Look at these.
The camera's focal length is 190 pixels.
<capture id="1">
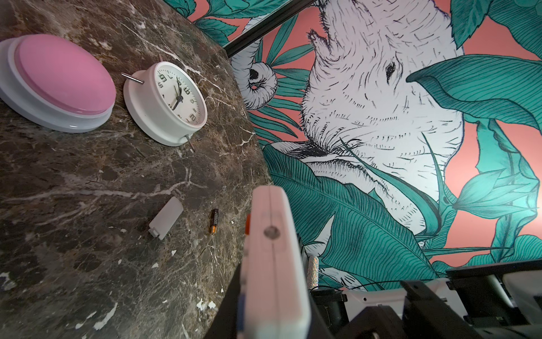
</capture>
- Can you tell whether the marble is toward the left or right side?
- left
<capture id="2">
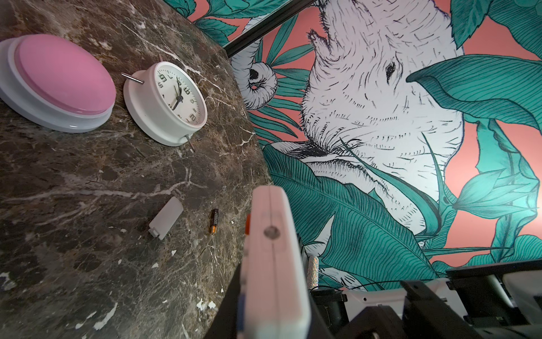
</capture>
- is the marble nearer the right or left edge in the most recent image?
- left
